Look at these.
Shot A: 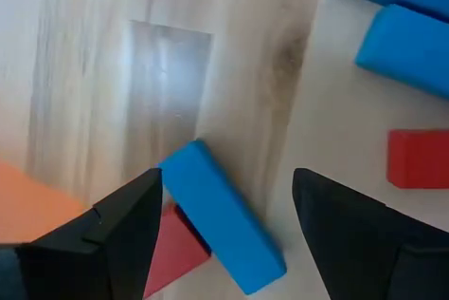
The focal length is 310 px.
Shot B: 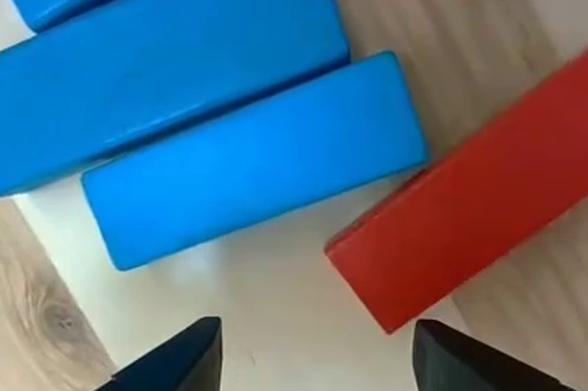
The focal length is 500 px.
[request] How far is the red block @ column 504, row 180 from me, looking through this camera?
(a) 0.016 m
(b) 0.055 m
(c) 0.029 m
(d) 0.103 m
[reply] d
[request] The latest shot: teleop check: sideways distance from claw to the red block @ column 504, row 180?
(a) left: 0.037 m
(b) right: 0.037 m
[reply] b
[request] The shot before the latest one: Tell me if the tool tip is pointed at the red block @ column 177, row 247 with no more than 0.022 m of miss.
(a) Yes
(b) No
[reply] b
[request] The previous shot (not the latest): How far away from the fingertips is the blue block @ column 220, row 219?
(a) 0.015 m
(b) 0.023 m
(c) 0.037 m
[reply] c
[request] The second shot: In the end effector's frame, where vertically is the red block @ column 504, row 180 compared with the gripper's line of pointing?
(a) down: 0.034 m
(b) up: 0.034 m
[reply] b
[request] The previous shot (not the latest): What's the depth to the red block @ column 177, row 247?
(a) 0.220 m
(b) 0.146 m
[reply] b
